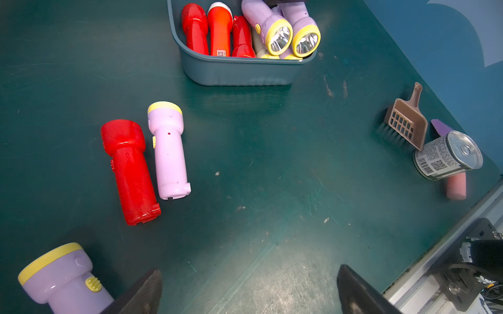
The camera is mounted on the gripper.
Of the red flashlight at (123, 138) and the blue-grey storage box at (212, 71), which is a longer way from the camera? the blue-grey storage box
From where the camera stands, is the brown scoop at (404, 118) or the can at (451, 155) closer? the can
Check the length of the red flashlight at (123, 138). 11.9 cm
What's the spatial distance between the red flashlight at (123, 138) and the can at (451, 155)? 50.9 cm
